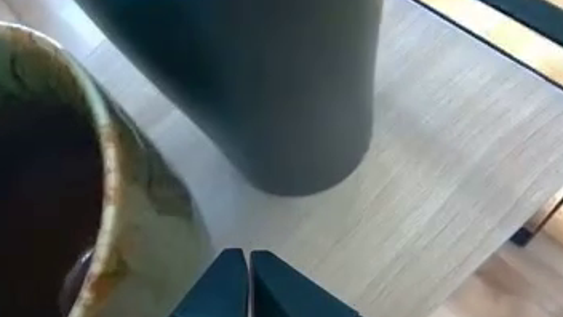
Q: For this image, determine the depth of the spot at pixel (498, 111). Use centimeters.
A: 20.6
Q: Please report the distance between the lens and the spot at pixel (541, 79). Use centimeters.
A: 20.8
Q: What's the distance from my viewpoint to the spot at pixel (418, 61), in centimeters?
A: 22.0
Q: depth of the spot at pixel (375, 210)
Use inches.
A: 7.9
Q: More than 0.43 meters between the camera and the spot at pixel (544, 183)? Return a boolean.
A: False
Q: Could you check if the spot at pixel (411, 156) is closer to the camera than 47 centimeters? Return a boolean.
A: True
